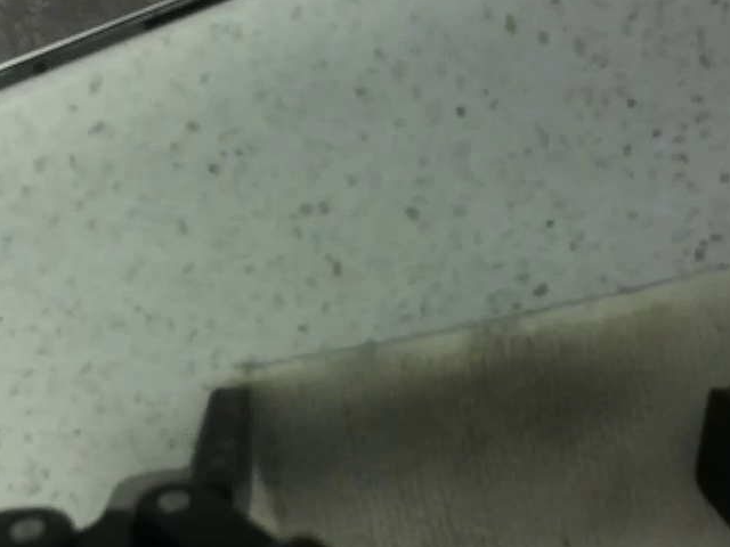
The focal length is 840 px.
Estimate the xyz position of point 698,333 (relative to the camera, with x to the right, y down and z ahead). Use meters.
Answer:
(0.065, 0.012, 0.169)

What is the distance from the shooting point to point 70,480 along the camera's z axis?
16.3 cm

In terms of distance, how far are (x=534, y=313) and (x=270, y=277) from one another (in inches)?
2.06

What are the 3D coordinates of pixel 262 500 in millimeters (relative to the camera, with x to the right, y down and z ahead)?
(-21, 46, 166)

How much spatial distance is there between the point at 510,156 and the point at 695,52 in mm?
37

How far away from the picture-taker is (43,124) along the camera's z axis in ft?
0.469

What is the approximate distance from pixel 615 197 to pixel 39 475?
0.408 feet

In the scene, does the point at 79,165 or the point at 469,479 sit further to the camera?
the point at 469,479

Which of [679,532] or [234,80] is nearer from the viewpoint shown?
[234,80]

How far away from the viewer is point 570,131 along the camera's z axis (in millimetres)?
157

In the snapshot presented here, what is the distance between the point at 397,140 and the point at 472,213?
0.066 ft

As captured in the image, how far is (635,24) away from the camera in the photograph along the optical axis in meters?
0.153

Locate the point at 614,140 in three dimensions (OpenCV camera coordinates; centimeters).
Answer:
(4.6, -2.4, 15.8)

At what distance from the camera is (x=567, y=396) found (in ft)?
0.549

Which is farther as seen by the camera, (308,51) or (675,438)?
(675,438)

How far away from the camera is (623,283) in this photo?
6.57 inches

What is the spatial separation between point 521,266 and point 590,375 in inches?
1.04

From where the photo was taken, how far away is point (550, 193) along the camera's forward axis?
160 mm

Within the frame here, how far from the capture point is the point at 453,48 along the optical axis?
0.490ft

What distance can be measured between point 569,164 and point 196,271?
0.236ft

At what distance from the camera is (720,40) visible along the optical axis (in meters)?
0.156
